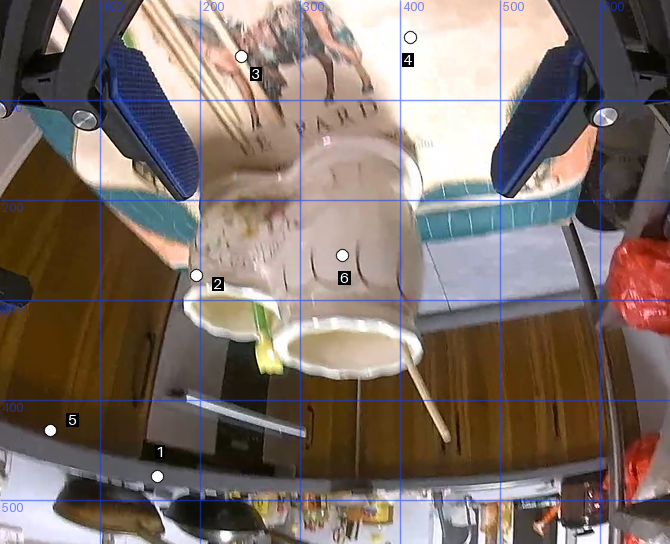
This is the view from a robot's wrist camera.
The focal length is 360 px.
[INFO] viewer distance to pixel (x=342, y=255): 0.19 m
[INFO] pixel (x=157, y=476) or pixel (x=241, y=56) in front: Pixel (x=241, y=56)
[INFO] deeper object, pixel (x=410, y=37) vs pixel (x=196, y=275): Pixel (x=196, y=275)
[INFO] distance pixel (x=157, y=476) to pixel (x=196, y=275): 0.53 m
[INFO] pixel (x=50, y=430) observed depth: 0.39 m
